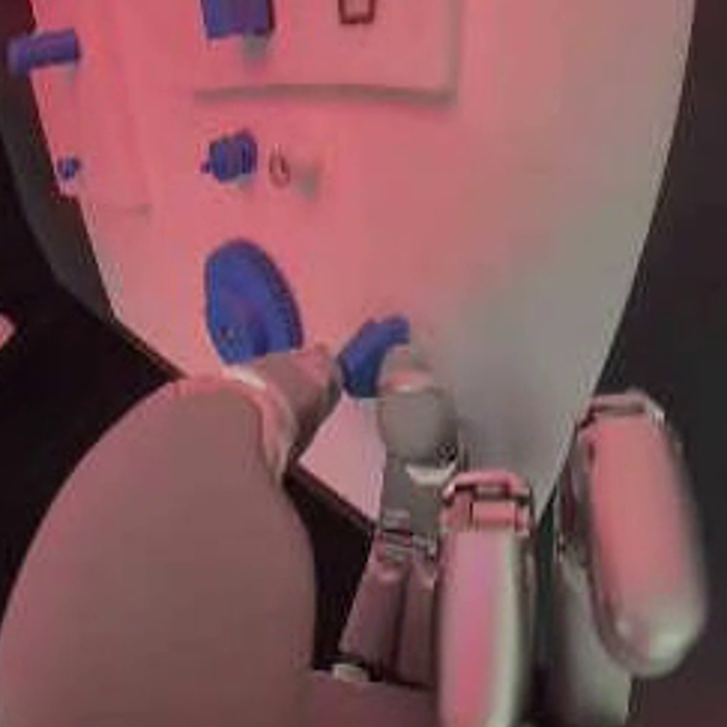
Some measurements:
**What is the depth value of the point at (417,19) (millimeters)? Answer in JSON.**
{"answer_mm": 114}

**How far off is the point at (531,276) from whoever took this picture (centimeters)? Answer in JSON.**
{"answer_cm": 13.2}

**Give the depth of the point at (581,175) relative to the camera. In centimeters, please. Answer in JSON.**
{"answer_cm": 11.0}

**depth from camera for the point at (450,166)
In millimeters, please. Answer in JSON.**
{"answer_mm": 132}

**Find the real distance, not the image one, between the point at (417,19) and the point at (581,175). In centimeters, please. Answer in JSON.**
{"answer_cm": 6.2}

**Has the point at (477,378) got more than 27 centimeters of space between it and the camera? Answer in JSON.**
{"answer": false}

